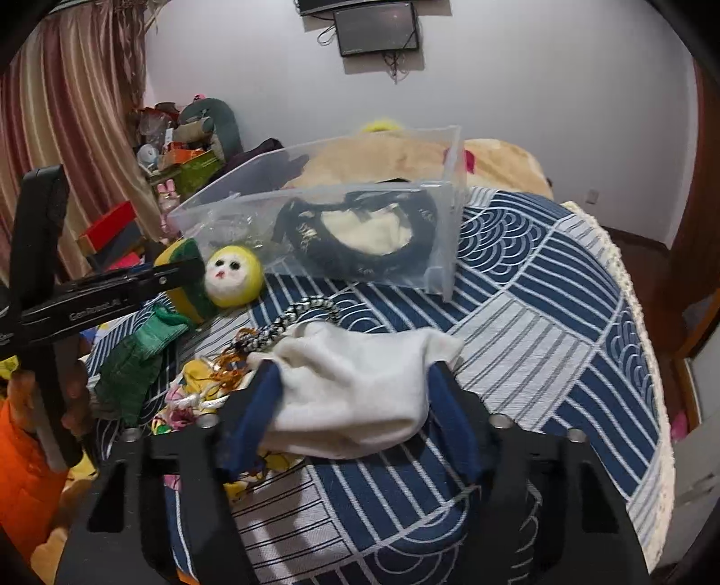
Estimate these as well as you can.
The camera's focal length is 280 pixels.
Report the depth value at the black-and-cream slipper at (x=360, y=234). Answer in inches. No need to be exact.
about 6 in
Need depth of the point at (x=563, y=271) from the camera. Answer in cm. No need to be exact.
about 14 cm
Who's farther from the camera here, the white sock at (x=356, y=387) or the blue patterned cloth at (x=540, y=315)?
the blue patterned cloth
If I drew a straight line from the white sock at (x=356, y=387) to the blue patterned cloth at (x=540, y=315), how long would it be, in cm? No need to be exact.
about 11 cm
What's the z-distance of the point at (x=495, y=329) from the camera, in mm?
about 137 mm
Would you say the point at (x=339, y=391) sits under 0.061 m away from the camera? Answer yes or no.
no
